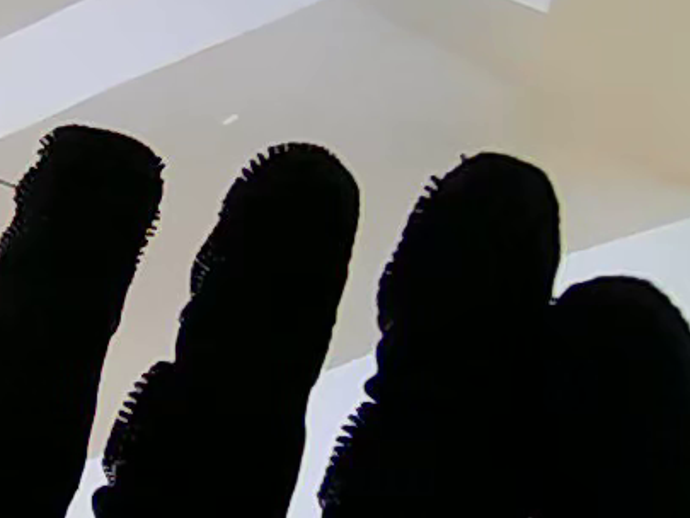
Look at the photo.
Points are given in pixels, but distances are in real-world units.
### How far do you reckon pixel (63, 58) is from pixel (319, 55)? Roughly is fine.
Roughly 5 inches.

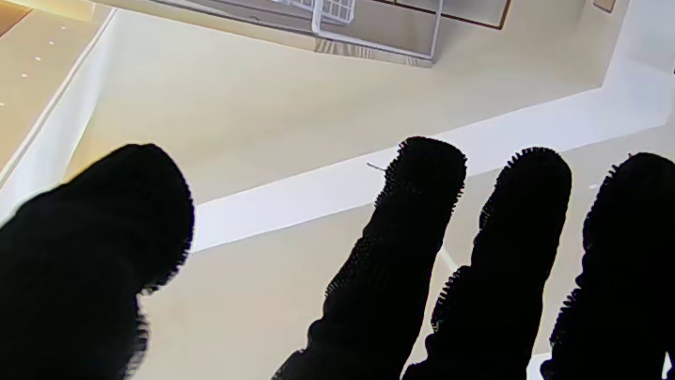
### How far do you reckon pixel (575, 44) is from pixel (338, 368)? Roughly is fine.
Roughly 18 inches.

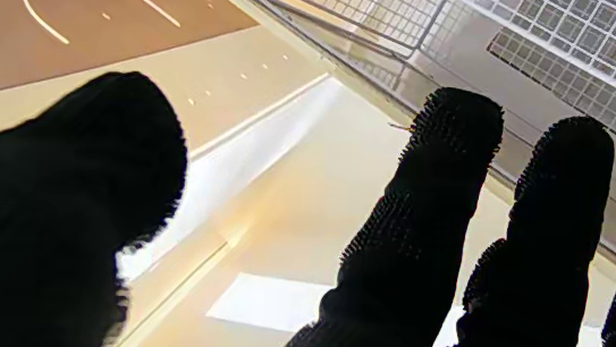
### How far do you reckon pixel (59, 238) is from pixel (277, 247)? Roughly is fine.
Roughly 26 inches.

